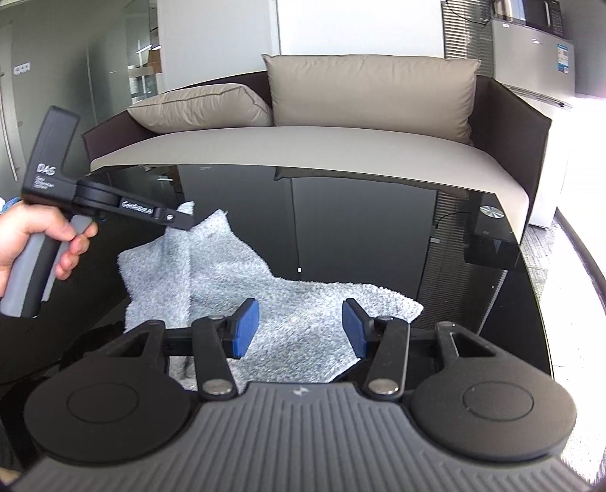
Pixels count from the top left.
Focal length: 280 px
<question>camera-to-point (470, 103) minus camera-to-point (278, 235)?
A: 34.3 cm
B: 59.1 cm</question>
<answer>B: 59.1 cm</answer>
